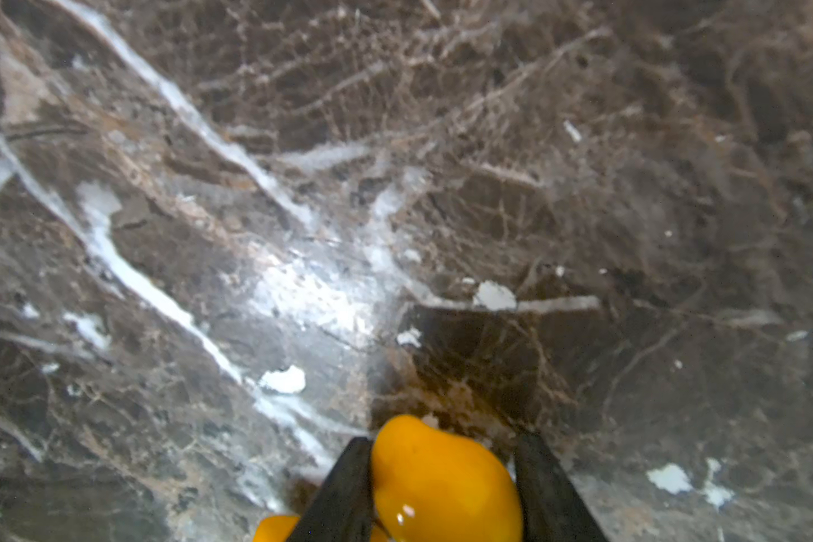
From fingertips to the small yellow oval plastic fruit at [445, 496], what's the distance? -> 16 mm.
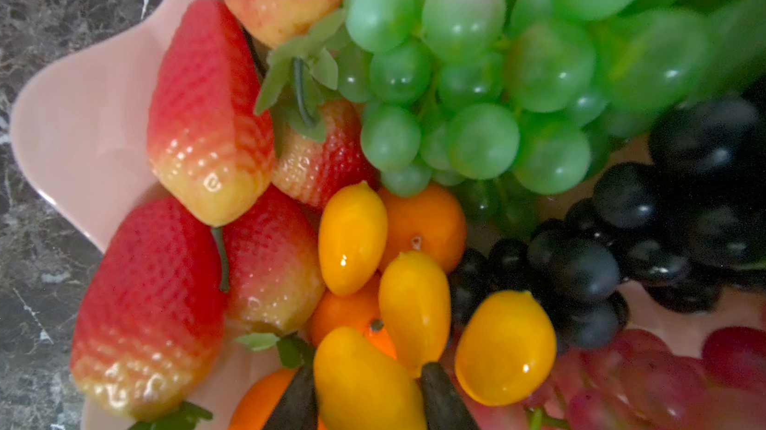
From fingertips to the round orange at [424, 219], what's the distance? -> 55 mm.
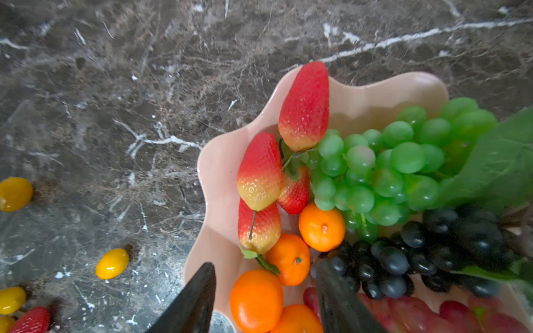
From fingertips to the red-and-yellow strawberry at [293, 199], what's the distance? -> 84 mm.
